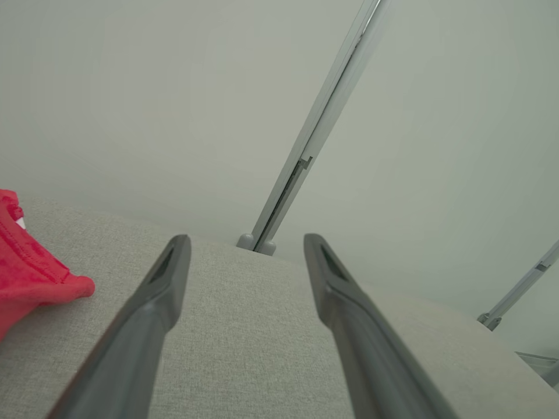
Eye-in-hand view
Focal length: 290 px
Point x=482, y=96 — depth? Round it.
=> about 78 centimeters
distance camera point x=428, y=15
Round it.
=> about 67 centimeters
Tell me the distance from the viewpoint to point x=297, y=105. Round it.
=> about 69 centimeters
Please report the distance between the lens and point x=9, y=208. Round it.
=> about 23 centimeters
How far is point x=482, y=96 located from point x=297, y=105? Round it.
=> about 49 centimeters
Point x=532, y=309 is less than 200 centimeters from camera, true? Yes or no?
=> yes
